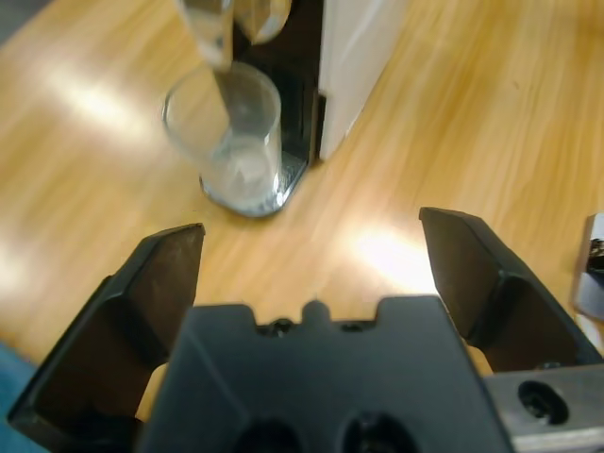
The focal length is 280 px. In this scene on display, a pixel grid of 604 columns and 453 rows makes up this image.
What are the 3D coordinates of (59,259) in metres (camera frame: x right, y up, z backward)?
(-0.223, -0.013, -0.249)

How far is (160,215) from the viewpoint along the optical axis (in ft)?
0.869

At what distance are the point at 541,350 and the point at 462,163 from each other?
0.921 feet

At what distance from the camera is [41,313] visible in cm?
23.5

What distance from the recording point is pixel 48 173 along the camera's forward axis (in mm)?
270

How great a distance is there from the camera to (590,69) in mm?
351

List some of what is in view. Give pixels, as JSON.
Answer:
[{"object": "glass", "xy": [231, 142]}]

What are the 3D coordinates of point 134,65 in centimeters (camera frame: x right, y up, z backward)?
(-19.6, 20.1, -31.1)

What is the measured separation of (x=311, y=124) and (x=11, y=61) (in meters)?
0.383

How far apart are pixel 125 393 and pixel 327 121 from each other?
211mm

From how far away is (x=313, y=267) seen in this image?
0.260 metres

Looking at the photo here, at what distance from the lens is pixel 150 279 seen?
0.082 meters

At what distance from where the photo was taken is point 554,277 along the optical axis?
0.887ft

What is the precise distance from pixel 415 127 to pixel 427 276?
0.164 m

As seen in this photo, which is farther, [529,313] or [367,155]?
[367,155]

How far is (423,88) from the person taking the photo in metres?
0.324

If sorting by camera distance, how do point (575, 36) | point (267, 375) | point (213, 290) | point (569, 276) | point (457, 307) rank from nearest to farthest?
point (267, 375), point (457, 307), point (213, 290), point (569, 276), point (575, 36)

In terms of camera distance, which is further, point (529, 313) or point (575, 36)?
point (575, 36)
